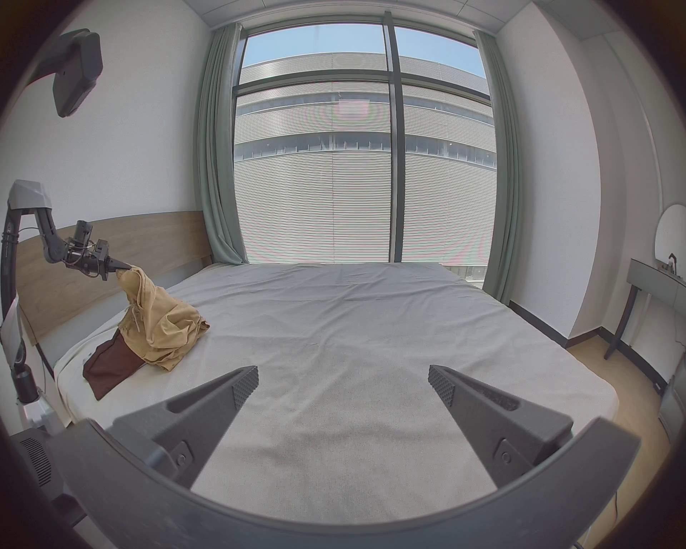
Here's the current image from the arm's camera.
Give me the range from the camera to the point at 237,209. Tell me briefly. Somewhere near 141.5 centimeters.
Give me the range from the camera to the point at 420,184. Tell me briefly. Somewhere near 132.8 centimeters.
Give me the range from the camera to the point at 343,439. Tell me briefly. Somewhere near 26.5 centimeters.
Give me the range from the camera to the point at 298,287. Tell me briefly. Somewhere near 96.8 centimeters.
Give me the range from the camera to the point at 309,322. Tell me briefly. Somewhere near 64.9 centimeters.
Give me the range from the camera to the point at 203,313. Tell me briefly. Somewhere near 67.4 centimeters.
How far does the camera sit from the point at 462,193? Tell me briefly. That's 133.0 centimeters.
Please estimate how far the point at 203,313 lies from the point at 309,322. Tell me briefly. Approximately 48.0 centimeters.
